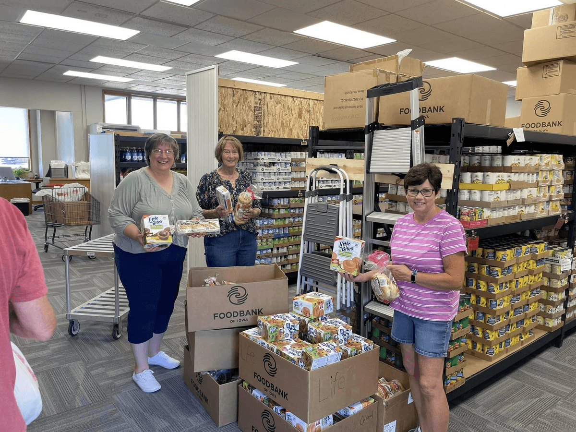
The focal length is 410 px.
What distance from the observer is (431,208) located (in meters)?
1.94

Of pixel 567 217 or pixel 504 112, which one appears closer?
pixel 504 112

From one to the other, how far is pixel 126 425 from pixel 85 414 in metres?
0.30

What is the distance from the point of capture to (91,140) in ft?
21.8

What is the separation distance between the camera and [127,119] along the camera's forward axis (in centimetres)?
1327

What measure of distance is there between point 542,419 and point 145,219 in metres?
2.69

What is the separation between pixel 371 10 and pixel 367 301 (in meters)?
4.43

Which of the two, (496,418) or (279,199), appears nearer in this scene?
(496,418)

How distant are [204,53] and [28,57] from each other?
12.8 feet

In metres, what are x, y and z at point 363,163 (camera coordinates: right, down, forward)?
(0.47, -0.32, 2.55)

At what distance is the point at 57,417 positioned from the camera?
245cm

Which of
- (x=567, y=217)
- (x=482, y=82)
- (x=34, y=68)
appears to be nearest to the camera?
(x=482, y=82)

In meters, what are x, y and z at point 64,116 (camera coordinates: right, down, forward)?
(-6.84, -3.05, 12.67)

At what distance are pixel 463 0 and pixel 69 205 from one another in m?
6.11

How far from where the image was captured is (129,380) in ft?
9.41

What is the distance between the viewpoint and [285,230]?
4.95m

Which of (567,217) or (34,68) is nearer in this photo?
(567,217)

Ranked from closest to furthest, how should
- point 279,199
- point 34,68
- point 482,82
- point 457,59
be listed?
point 482,82 → point 279,199 → point 457,59 → point 34,68

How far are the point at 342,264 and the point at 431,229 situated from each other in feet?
1.59

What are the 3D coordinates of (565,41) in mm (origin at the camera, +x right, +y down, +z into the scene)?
(2320, -1462, 3457)

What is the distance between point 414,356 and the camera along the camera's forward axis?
2121 millimetres

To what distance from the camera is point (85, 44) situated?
759 cm

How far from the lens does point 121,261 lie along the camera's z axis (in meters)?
2.57
